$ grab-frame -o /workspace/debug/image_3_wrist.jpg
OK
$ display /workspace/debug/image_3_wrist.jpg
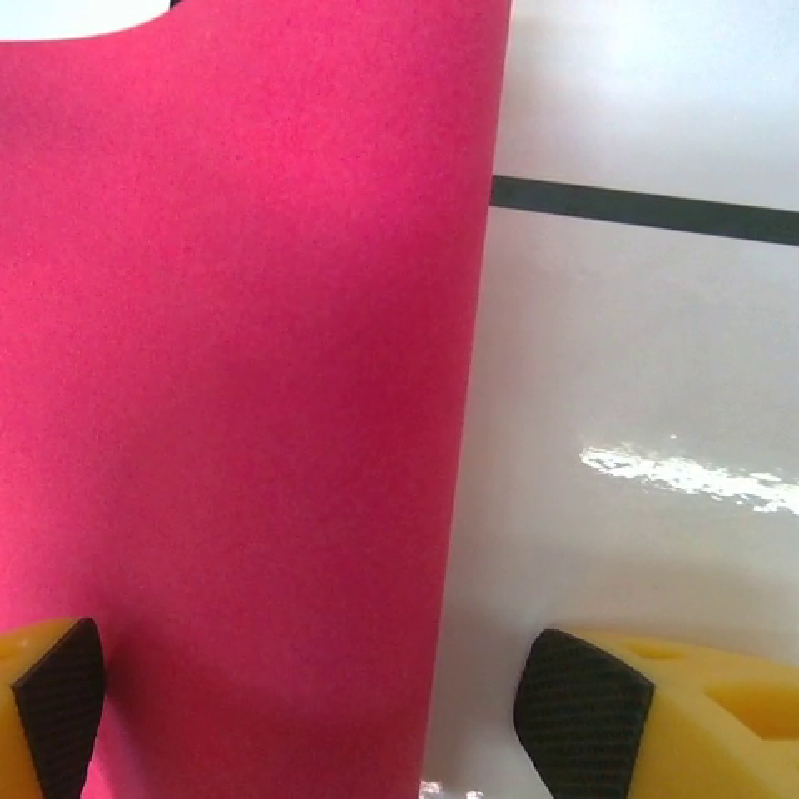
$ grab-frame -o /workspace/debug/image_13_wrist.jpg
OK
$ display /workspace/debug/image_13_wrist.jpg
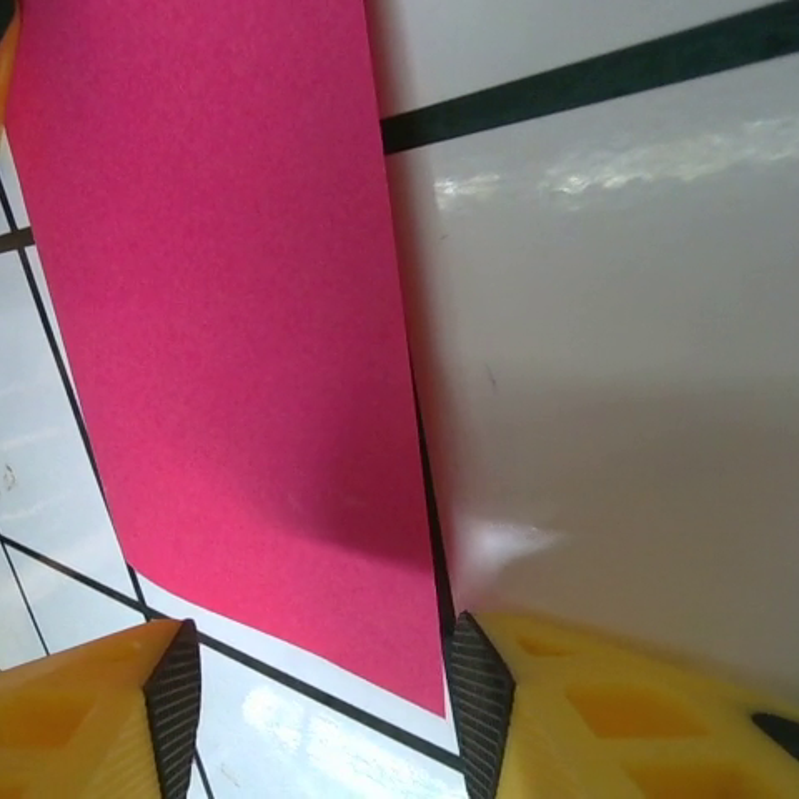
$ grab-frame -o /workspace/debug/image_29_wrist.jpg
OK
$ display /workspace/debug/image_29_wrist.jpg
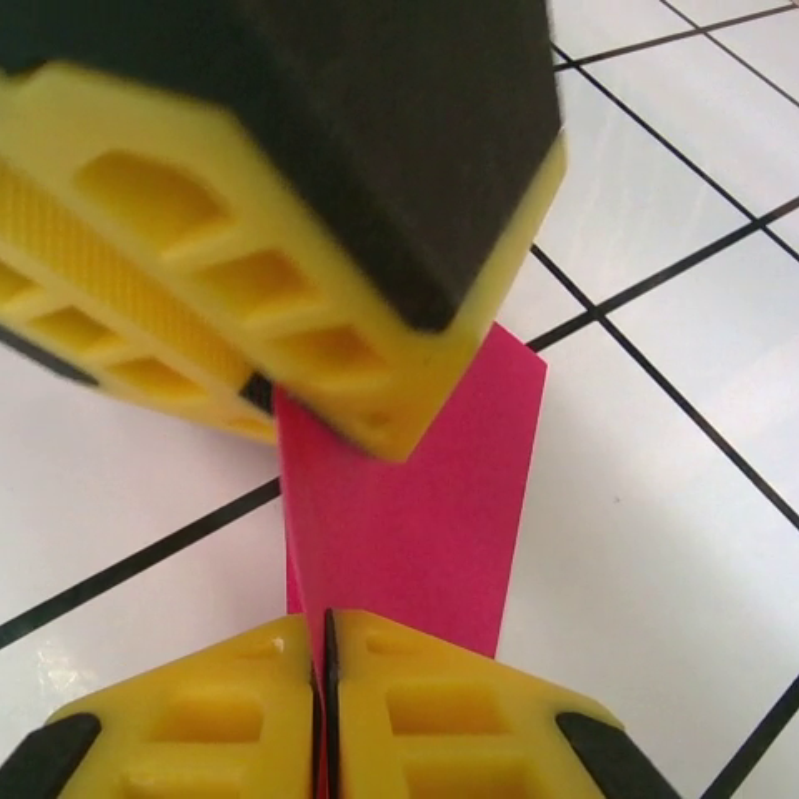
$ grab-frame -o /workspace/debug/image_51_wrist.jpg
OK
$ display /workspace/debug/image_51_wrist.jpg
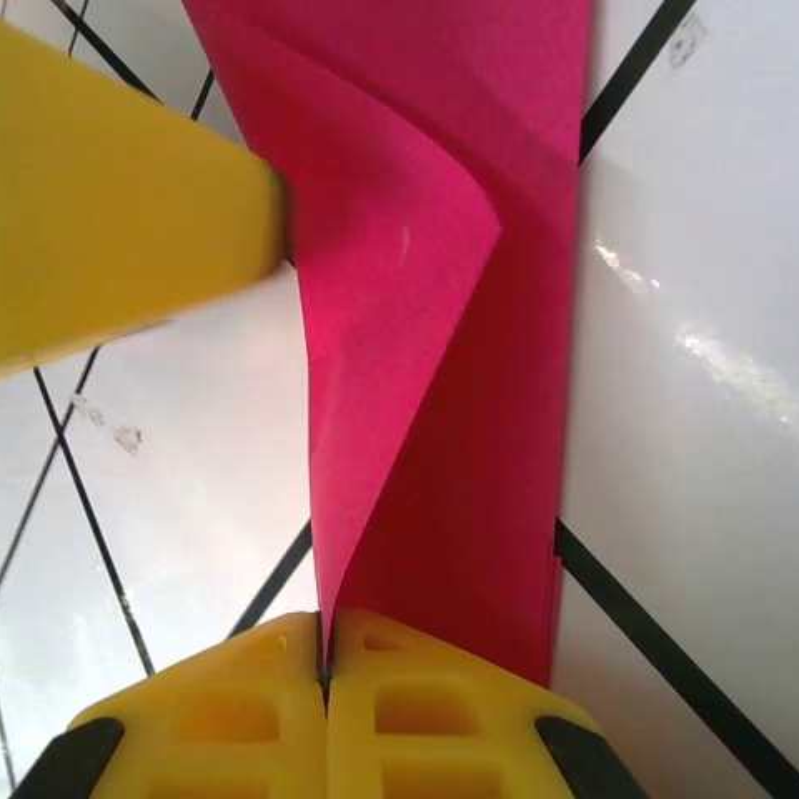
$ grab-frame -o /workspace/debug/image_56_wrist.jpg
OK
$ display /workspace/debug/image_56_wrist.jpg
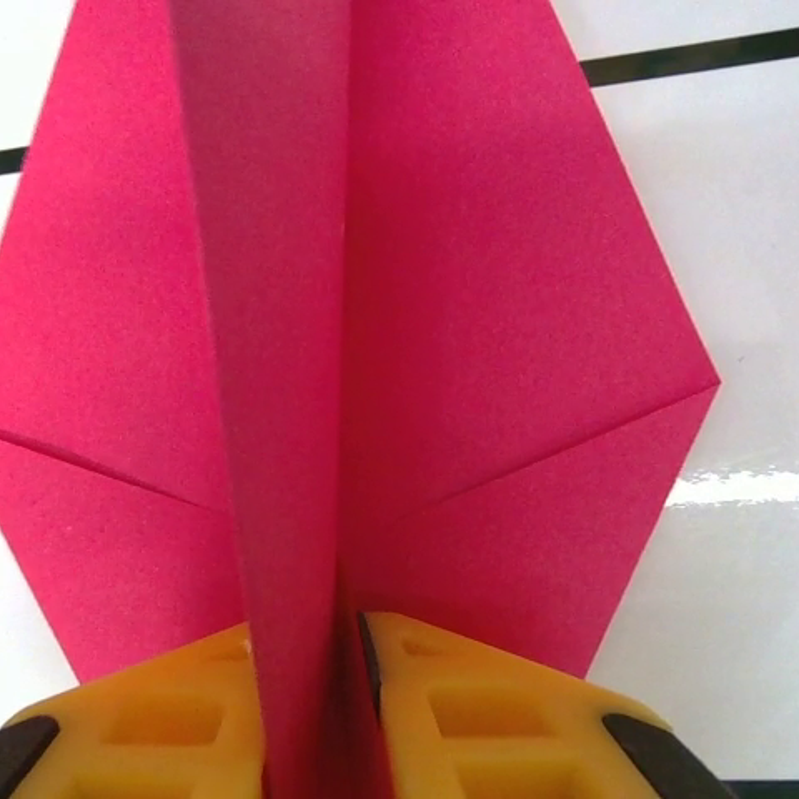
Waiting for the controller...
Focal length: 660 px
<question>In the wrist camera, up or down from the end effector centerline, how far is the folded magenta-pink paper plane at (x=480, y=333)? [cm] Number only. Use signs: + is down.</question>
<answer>-4.2</answer>
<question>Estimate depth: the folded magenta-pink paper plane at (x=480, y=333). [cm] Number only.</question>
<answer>8.8</answer>
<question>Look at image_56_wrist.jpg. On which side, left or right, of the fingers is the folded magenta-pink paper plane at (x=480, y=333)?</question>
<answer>right</answer>
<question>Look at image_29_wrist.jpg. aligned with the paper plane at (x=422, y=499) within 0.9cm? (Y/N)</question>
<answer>N</answer>
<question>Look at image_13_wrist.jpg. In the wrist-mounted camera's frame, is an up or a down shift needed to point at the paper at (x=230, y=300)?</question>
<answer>up</answer>
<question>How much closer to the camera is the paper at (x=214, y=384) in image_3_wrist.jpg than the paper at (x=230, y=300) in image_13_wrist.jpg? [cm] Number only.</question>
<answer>2.4</answer>
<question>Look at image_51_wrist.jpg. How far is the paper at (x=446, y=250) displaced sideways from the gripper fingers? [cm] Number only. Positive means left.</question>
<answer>-1.7</answer>
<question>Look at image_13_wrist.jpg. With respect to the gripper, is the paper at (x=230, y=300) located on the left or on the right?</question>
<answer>left</answer>
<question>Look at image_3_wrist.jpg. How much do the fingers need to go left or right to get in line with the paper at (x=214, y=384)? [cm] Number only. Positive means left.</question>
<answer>1.4</answer>
